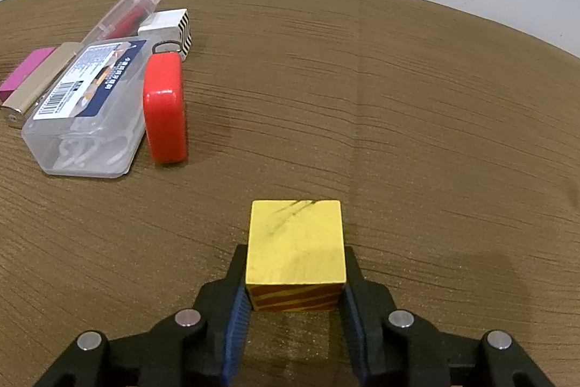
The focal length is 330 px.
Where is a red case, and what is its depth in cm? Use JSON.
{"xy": [164, 113], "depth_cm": 13.3}
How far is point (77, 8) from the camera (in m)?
0.312
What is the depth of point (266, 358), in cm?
10.4
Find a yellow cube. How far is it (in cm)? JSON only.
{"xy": [297, 251], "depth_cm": 10.1}
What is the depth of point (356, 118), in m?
0.188
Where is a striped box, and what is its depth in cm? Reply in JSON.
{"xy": [169, 30], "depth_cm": 20.4}
